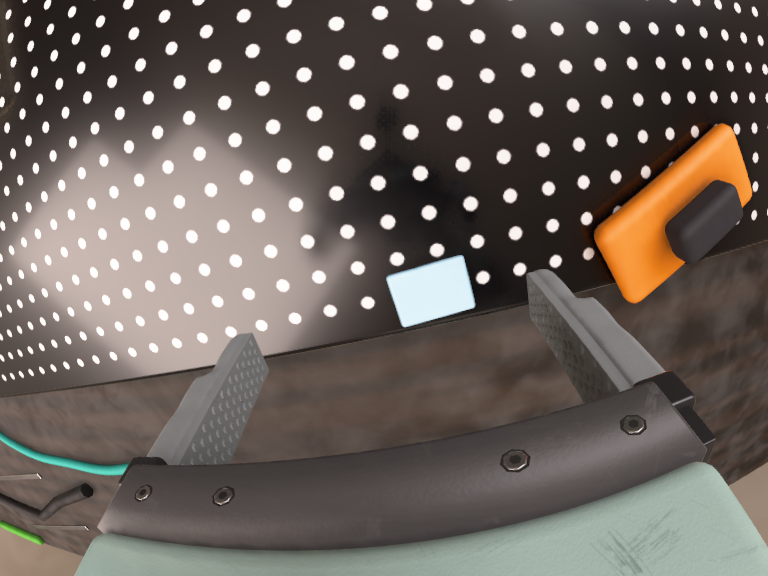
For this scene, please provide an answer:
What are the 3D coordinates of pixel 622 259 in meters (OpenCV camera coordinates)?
(0.137, -0.016, 0.195)

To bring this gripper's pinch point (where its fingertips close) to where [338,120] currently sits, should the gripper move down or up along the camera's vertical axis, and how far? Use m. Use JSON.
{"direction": "up", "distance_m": 0.100}

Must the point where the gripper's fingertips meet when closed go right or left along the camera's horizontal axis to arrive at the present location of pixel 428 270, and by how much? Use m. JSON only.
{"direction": "right", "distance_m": 0.022}

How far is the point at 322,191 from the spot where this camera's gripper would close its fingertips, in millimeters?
89

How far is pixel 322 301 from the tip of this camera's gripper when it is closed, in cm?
8.5

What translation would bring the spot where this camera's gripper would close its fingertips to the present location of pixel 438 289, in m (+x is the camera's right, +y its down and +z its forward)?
(0.028, -0.014, 0.067)

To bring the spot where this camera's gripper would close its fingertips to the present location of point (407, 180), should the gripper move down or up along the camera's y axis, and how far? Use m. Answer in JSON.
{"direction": "up", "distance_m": 0.071}

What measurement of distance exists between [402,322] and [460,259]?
5.0cm

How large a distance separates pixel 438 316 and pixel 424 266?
0.105 ft

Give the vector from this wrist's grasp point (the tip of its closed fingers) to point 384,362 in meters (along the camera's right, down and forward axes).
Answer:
(-0.002, 0.035, 0.106)

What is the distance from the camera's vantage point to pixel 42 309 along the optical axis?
23.4 centimetres

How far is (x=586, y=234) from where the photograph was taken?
208mm

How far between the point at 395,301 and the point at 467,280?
4.3 cm

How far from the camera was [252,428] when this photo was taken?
0.942 ft

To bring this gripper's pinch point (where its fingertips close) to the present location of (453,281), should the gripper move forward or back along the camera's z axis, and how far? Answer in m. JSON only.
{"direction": "forward", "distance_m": 0.065}

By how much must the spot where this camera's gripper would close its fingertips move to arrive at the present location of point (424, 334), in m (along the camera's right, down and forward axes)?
(0.024, 0.015, 0.097)

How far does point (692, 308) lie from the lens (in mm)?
241

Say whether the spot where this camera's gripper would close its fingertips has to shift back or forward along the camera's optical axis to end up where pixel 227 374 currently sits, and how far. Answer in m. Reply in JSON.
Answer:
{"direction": "back", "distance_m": 0.026}

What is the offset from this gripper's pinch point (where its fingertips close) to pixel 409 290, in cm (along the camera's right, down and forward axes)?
(1.2, -1.3, 6.8)

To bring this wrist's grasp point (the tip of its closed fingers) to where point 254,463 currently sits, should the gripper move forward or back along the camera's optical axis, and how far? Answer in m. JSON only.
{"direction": "back", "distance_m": 0.086}
